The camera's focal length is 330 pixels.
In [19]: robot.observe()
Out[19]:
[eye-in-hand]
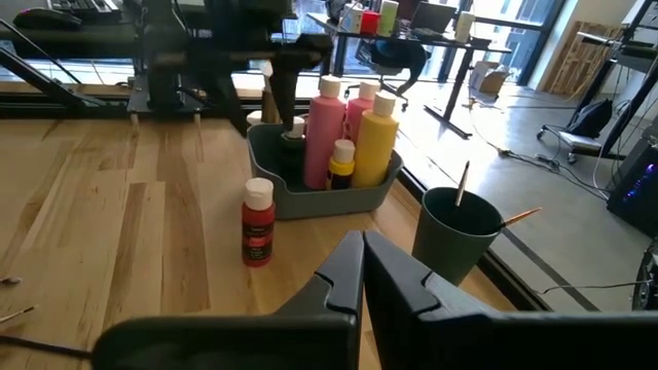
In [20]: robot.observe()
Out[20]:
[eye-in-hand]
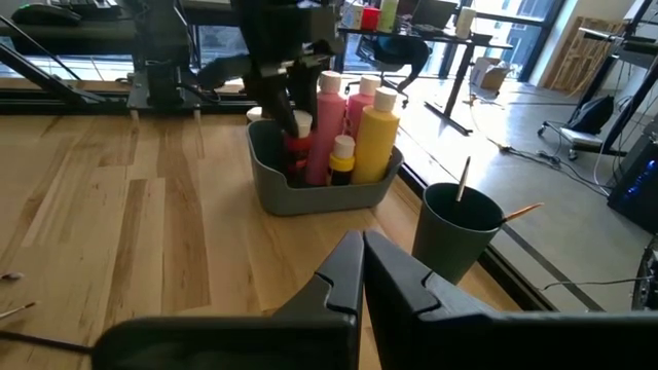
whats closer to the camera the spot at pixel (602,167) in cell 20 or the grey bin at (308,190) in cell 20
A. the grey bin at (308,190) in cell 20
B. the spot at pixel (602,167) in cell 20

A

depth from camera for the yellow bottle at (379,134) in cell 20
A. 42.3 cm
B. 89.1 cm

A

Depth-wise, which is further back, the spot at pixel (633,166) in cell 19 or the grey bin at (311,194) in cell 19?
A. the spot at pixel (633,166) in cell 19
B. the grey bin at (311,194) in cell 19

A

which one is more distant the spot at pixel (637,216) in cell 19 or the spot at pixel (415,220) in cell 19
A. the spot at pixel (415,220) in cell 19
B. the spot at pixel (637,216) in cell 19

B

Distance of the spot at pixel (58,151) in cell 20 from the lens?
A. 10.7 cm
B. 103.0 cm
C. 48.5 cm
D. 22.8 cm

C

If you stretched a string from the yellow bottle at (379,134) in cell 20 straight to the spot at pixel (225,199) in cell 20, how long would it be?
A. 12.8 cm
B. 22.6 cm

B

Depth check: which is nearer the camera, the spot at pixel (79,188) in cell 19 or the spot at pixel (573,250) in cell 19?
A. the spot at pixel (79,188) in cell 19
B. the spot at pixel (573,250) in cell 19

A

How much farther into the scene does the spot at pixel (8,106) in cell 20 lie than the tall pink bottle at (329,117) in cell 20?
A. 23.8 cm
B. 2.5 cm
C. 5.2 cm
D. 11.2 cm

D

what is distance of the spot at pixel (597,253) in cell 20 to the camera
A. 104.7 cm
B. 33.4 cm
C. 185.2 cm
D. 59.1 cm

C

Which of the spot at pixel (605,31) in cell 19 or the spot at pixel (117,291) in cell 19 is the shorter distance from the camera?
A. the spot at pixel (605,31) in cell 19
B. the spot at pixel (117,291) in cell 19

B

